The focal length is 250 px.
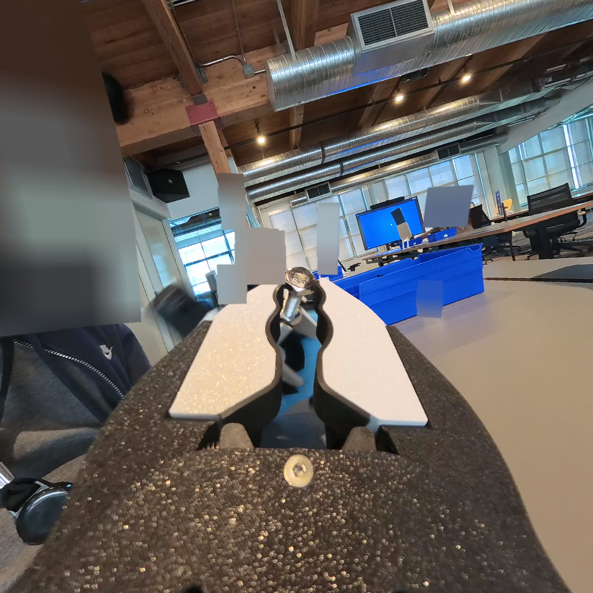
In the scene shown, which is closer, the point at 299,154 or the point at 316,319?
the point at 316,319

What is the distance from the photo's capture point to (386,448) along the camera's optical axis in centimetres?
6.1

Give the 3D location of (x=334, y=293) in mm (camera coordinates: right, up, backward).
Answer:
(17, 1, -115)

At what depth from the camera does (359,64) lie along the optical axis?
2300 mm

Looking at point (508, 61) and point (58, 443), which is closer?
point (58, 443)

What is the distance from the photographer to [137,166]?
3.54 metres

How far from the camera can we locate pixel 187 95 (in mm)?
2797

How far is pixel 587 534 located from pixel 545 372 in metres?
0.16

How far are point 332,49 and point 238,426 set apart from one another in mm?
3184

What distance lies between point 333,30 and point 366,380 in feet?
13.26

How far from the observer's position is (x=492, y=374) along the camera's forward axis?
261mm

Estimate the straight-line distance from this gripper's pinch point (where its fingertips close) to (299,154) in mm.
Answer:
4920

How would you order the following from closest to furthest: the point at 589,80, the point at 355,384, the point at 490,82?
1. the point at 355,384
2. the point at 490,82
3. the point at 589,80

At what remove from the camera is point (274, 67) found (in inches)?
89.03

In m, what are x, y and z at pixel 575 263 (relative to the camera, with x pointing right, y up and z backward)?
(0.599, 0.070, -0.534)

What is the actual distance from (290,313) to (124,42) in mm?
3545

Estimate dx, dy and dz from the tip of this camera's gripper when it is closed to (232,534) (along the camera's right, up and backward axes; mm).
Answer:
(-12, -48, 103)

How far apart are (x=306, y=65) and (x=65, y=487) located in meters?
3.08

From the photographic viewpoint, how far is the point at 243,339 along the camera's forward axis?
0.09m

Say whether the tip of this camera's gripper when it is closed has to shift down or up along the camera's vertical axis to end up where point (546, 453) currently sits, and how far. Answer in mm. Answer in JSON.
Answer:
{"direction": "down", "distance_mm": 111}

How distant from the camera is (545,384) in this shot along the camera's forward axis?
224 mm

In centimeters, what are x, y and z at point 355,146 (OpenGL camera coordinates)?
(106.6, 272.6, -453.3)

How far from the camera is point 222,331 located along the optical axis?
0.295 feet

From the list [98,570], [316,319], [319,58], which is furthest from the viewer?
[319,58]

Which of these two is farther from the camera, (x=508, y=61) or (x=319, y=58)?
(x=508, y=61)

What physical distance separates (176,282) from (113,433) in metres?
4.23

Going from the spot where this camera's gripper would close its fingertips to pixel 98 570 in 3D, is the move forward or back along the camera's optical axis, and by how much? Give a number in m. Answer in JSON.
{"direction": "back", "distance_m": 0.107}
